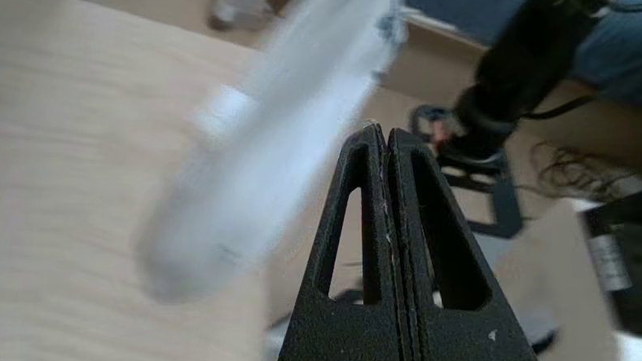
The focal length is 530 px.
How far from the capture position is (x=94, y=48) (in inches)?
16.03

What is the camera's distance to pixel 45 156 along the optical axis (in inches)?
13.35

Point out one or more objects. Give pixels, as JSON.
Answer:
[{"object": "pale strip", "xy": [305, 73]}]

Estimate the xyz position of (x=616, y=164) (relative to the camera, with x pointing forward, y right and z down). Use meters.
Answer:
(2.023, 1.152, -0.063)

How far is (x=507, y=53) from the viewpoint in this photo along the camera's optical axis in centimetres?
61.9

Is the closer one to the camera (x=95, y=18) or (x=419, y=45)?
(x=95, y=18)

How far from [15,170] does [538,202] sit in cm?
165.8

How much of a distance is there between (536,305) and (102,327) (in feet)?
1.08

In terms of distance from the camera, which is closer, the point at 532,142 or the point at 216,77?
the point at 216,77

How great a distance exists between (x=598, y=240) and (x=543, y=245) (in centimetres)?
5.4

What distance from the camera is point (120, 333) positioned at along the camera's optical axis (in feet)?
0.96

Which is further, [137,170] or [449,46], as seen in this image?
[449,46]

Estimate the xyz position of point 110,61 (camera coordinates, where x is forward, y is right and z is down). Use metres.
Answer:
(0.405, -0.160, -0.091)

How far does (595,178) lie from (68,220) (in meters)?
1.97

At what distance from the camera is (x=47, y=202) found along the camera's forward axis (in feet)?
1.05

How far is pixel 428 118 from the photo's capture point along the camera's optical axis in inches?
29.84

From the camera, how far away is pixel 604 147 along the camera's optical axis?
1.97 m

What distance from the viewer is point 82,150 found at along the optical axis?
35.1 cm
